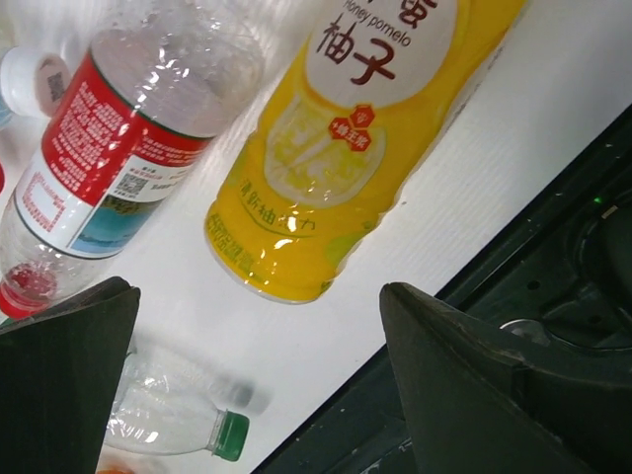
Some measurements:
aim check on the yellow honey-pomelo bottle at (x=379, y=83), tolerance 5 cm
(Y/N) N
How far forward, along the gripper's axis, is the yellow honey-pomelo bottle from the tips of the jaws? About 4.3 cm along the axis.
